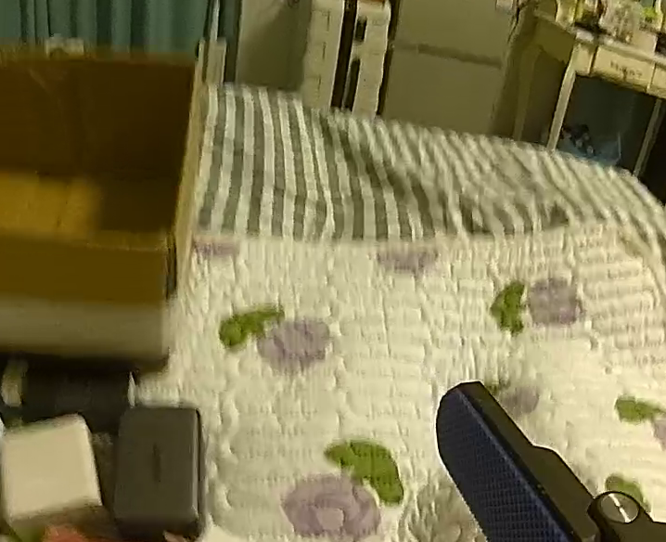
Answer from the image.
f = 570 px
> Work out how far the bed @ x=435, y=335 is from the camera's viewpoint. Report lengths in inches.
It's roughly 15.1 inches from the lens.
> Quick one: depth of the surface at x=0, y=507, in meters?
About 0.234 meters from the camera.
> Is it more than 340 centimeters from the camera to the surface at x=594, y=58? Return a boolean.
False
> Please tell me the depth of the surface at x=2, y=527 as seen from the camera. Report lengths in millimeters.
229 millimeters.
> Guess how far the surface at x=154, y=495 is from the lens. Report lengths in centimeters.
Roughly 23.6 centimeters.
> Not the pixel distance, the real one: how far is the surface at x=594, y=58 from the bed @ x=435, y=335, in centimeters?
They're about 172.9 centimeters apart.
